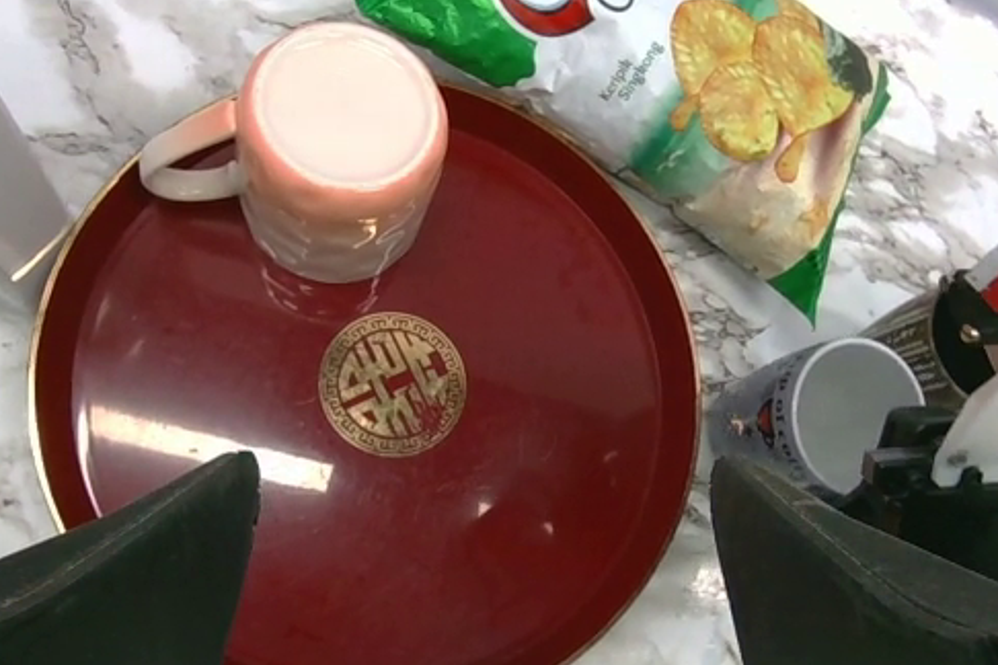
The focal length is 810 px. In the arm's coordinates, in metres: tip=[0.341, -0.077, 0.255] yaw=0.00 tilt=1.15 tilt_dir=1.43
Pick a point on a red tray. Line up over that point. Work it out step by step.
Red tray: at (467, 421)
Spot straight below the gripper: (351, 538)
Gap right in the image ~ 0.053 m
Gap up in the image ~ 0.057 m
Image right, in the arm's axes = (cos(yaw), sin(yaw)) = (cos(0.00), sin(0.00)) = (1.000, 0.000)
Image up, in the arm's axes = (-sin(yaw), cos(yaw)) = (0.000, 1.000)
Move = gap right * image right + gap up * image up = 0.053 * (1.000, 0.000) + 0.057 * (0.000, 1.000) = (0.053, 0.057) m
New position = tip + move = (0.341, -0.077) + (0.053, 0.057) = (0.394, -0.020) m
Distance to move = sqrt(0.053**2 + 0.057**2) = 0.078 m
Lined up already (within 0.02 m)? 0.078 >= 0.02, so no
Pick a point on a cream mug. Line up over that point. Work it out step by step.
Cream mug: at (335, 120)
Spot straight below the gripper: (351, 538)
Gap right in the image ~ -0.023 m
Gap up in the image ~ 0.154 m
Image right, in the arm's axes = (cos(yaw), sin(yaw)) = (cos(0.00), sin(0.00)) = (1.000, 0.000)
Image up, in the arm's axes = (-sin(yaw), cos(yaw)) = (0.000, 1.000)
Move = gap right * image right + gap up * image up = -0.023 * (1.000, 0.000) + 0.154 * (0.000, 1.000) = (-0.023, 0.154) m
New position = tip + move = (0.341, -0.077) + (-0.023, 0.154) = (0.318, 0.077) m
Distance to move = sqrt((-0.023)**2 + 0.154**2) = 0.156 m
Lined up already (within 0.02 m)? 0.156 >= 0.02, so no
